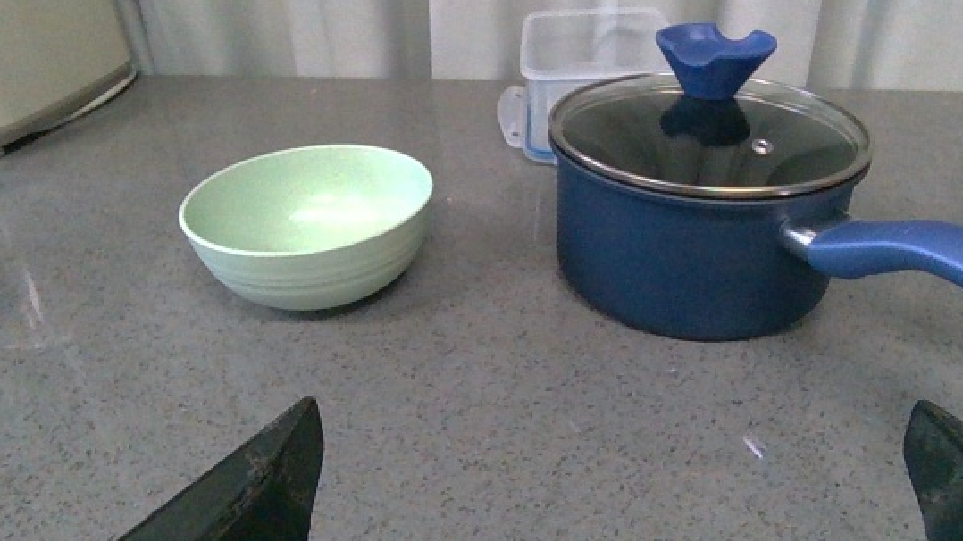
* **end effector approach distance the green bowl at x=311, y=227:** 31.3 cm
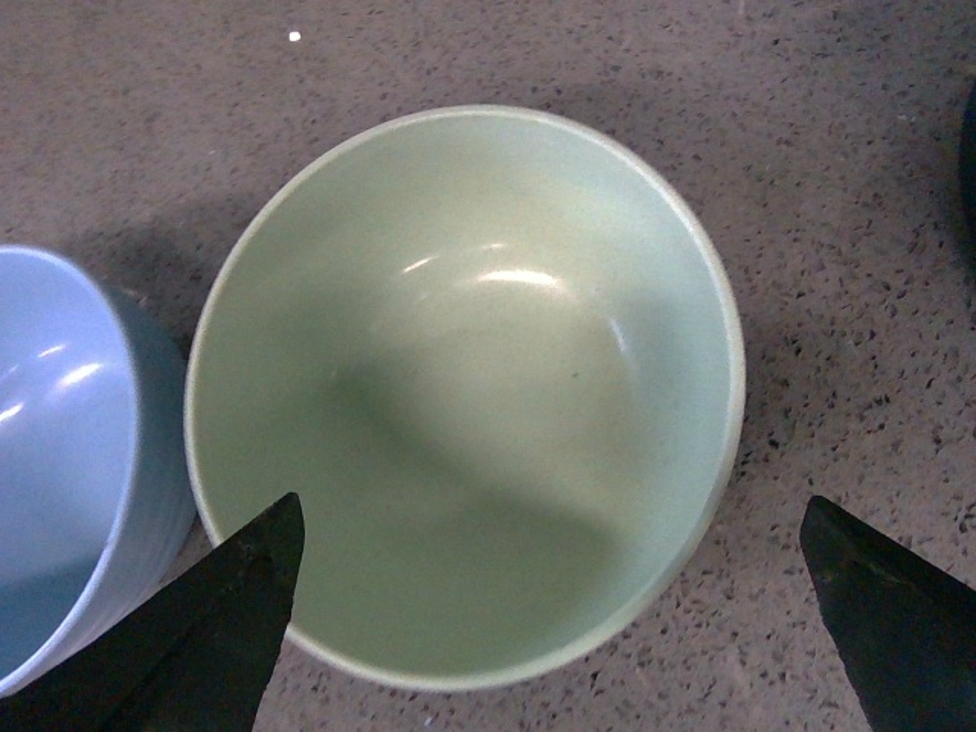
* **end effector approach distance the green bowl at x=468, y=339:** 8.9 cm
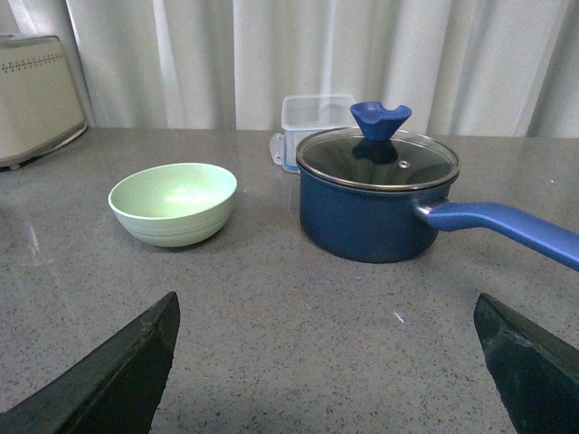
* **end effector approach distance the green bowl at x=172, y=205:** 31.1 cm
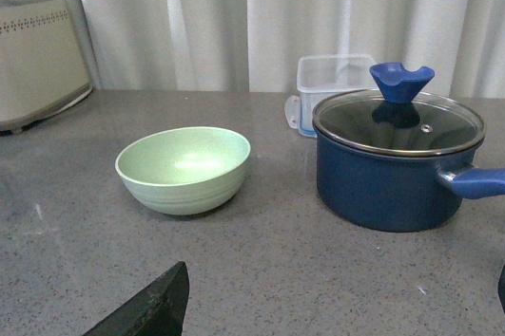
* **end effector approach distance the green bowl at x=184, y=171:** 31.2 cm
